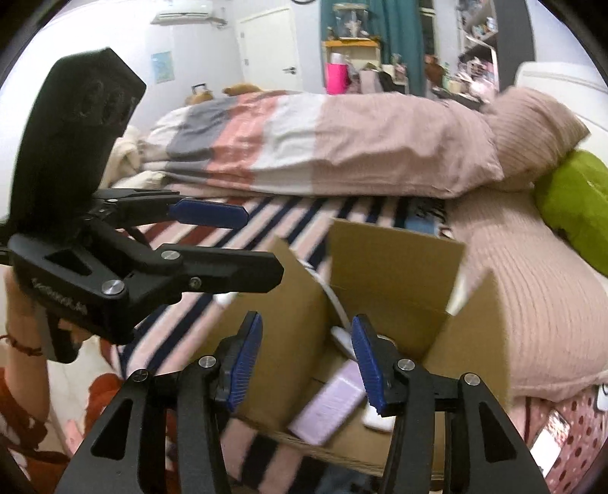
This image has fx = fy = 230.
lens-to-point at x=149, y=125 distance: 175 centimetres.
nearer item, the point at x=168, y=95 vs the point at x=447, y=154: The point at x=447, y=154.
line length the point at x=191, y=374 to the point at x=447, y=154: 52 centimetres.
